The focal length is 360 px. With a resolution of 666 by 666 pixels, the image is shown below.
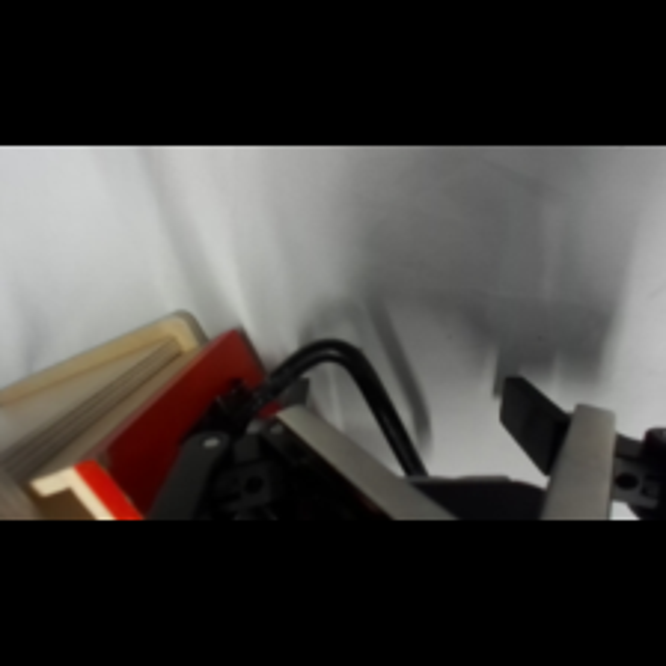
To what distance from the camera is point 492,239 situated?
0.14 meters

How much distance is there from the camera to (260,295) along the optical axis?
16.9 cm

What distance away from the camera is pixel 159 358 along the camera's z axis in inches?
6.47

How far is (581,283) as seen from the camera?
140 mm

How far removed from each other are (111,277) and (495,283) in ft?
0.59

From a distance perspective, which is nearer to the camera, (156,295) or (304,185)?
(304,185)

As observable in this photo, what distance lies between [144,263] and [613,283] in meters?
0.20

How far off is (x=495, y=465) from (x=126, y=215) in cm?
21.4

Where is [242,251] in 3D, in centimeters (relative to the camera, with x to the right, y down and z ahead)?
(-4.2, -3.9, 16.2)

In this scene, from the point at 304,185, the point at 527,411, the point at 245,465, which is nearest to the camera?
the point at 245,465

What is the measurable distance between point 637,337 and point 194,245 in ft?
0.63

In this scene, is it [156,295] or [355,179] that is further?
[156,295]

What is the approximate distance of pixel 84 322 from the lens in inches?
7.65

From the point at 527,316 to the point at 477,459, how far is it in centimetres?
7.6

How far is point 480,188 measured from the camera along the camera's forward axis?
0.14 meters

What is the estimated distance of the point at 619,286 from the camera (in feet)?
0.45

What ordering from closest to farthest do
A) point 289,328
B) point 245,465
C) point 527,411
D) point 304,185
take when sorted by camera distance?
point 245,465 → point 527,411 → point 304,185 → point 289,328

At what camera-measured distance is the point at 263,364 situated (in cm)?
18.2

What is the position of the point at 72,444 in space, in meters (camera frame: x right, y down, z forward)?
(-0.085, 0.035, 0.116)

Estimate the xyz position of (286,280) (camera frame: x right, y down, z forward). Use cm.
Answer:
(-2.2, -2.6, 16.4)

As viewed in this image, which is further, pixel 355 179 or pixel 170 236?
pixel 170 236

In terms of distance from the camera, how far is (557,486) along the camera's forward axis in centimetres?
7.7
